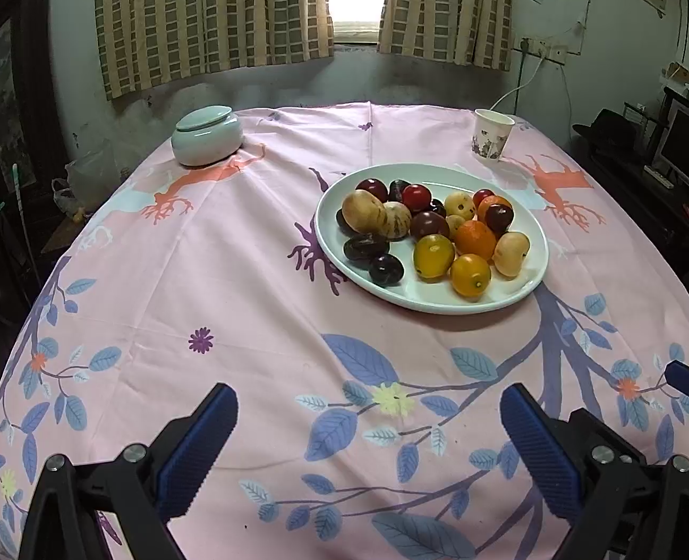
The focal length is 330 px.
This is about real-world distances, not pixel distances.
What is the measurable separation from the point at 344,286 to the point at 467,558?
0.819 ft

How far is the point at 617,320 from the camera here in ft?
0.861

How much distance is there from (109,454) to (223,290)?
0.194 metres

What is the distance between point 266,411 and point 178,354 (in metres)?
0.102

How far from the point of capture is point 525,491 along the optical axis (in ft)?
0.549

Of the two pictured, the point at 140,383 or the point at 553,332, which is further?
the point at 553,332

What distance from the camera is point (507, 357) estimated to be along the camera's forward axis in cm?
25.0

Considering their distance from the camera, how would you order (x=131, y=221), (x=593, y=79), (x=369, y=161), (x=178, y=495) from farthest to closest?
(x=593, y=79) → (x=369, y=161) → (x=131, y=221) → (x=178, y=495)

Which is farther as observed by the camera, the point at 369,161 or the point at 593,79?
the point at 593,79

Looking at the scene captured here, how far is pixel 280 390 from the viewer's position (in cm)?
23.7

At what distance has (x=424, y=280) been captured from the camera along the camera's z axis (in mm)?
308

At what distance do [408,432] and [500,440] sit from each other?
7.1 cm

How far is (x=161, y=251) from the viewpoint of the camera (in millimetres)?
358

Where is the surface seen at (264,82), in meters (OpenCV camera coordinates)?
(-0.309, -0.741, 1.039)

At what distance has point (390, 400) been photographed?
0.229 m

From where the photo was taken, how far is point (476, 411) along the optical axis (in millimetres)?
218

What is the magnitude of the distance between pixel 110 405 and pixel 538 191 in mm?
604

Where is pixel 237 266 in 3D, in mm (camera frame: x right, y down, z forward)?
(-114, -15, 335)

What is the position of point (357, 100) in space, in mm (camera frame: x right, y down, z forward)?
(38, -675, 1098)

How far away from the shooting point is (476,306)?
247mm

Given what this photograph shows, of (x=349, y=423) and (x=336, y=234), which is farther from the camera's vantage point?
(x=336, y=234)

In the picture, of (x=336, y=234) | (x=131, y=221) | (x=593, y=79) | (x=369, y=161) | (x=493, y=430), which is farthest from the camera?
(x=593, y=79)
